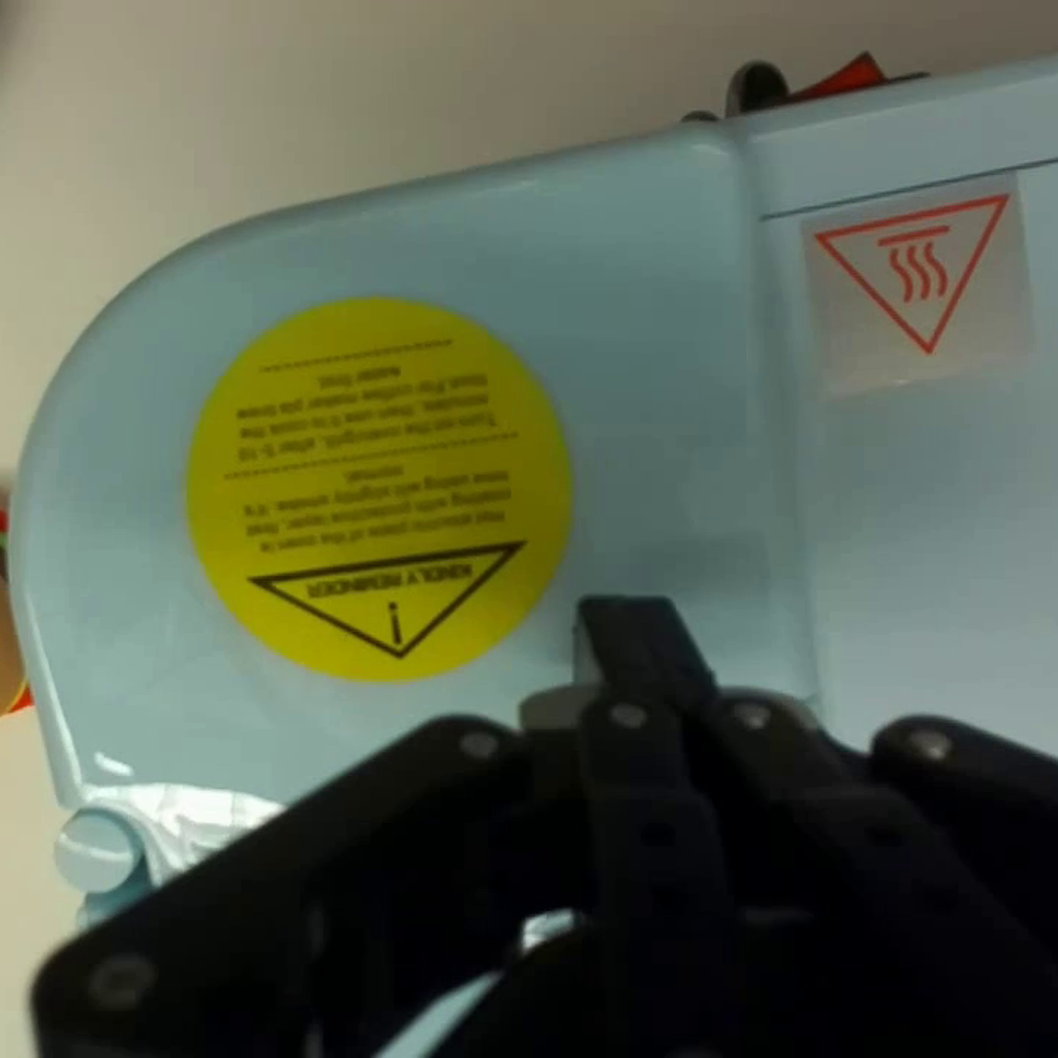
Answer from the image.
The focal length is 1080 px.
| the yellow round sticker measured width | 65 mm. |
